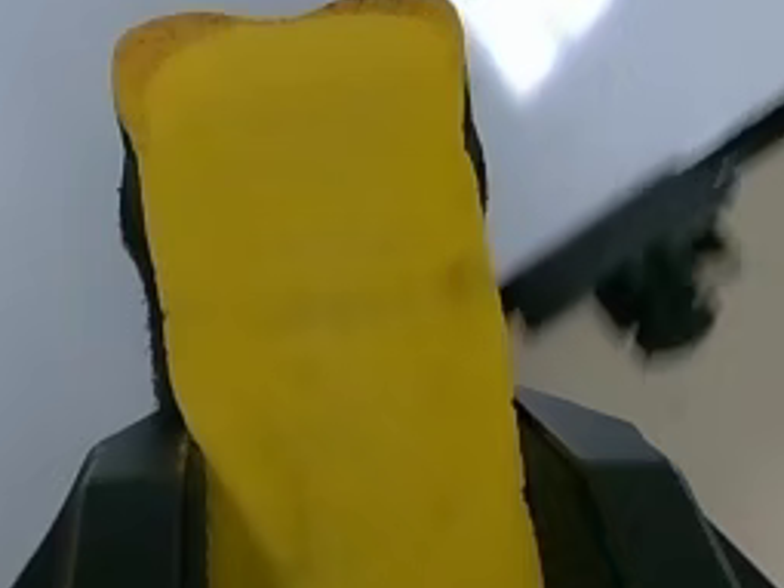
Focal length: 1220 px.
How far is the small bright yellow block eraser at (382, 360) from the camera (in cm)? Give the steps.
Physical size ~ 2.4 cm
Edge pixels: (177, 394), (504, 341)
Size in the image = sqrt((504 - 177)**2 + (394 - 341)**2) = 331 px
Distance from the camera = focal length * physical size / size in the image = 1220 * 2.4 / 331 = 8.8 cm
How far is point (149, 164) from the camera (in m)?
0.095
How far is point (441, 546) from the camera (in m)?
0.081
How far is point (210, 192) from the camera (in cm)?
9.3
